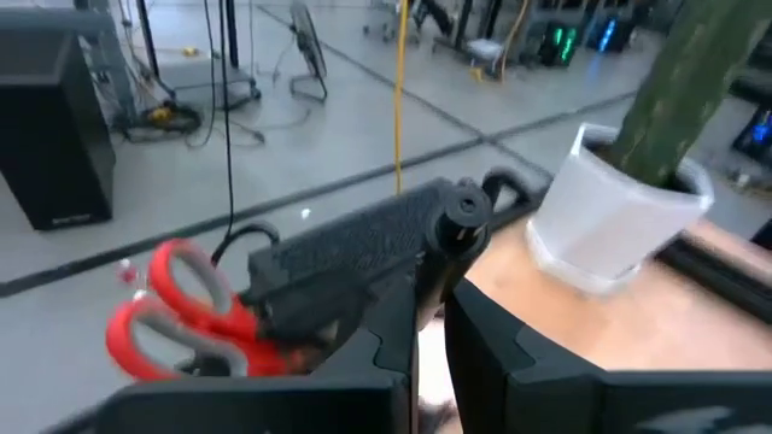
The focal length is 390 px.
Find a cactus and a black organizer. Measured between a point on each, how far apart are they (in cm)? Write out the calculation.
Cactus: pixel (676, 109), depth ≈ 33.2 cm
Black organizer: pixel (350, 246), depth ≈ 81.7 cm
Gap in the image plane ≈ 36.0 cm
Depth gap = 81.7 - 33.2 = 48.5 cm
Straight-line distance = √(gap in the image plane² + depth gap²) = √(36.0² + 48.5²) = 60.4 cm
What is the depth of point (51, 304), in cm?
122.3
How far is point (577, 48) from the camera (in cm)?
523.1
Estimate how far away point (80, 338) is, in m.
1.153
